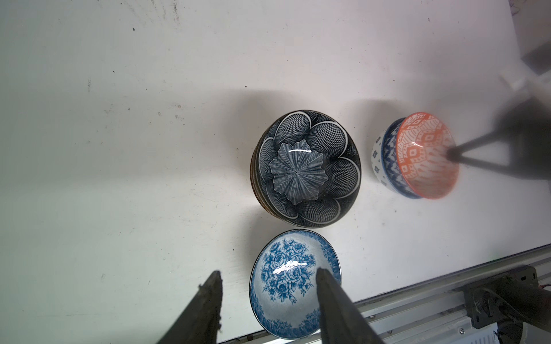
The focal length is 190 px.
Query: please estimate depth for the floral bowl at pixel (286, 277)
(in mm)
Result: About 277 millimeters.
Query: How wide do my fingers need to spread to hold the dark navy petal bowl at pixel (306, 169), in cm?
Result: About 11.4 centimeters.
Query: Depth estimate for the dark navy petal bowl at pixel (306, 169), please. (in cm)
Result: About 24.1 centimeters.
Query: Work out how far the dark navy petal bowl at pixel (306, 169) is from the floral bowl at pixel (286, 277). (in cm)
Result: About 15.1 centimeters.
